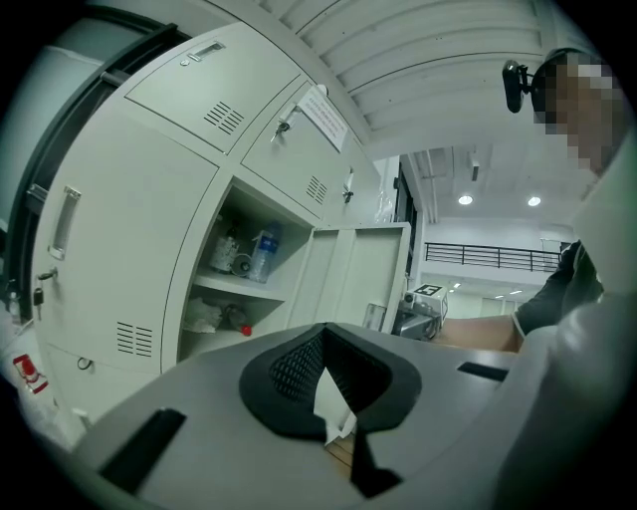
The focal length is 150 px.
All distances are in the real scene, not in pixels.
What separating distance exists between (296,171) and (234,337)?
1.903 feet

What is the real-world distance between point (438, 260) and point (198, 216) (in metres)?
7.314

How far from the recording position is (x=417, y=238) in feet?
17.257

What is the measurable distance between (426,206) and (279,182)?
6.770 m

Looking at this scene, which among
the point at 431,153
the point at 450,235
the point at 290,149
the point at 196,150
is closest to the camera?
the point at 196,150

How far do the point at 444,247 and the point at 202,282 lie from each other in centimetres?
743.8

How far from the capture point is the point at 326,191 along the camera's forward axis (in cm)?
45.2

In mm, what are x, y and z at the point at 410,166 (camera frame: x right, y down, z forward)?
(2613, -2418, 3625)

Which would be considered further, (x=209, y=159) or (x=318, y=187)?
(x=318, y=187)

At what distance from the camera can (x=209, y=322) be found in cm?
44.3

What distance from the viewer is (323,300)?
0.350m

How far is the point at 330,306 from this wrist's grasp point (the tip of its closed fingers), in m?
0.238

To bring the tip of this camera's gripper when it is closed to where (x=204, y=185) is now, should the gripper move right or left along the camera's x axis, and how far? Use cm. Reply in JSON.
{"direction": "left", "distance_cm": 21.5}

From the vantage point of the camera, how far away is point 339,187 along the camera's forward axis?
19.67 inches

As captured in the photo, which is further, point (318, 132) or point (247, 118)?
point (318, 132)

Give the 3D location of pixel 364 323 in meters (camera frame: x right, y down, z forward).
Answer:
(0.092, 0.148, 0.284)

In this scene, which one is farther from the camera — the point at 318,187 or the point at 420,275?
the point at 420,275

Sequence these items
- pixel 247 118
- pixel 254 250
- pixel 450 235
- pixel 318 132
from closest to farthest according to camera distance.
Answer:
pixel 247 118, pixel 318 132, pixel 254 250, pixel 450 235

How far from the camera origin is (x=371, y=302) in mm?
294

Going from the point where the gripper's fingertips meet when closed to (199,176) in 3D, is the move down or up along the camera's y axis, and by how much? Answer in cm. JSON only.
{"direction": "up", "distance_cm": 18.6}

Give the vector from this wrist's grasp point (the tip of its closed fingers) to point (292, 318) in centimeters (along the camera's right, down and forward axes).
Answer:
(-8.3, 13.0, 27.6)

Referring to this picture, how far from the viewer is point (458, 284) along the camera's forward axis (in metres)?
5.008

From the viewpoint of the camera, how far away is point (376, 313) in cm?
27.9

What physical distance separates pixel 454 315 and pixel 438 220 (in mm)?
4160

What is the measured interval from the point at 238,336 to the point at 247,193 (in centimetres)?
49.6

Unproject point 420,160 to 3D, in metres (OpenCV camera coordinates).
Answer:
(2.938, -2.625, 3.527)

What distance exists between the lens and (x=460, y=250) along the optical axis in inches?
190.29
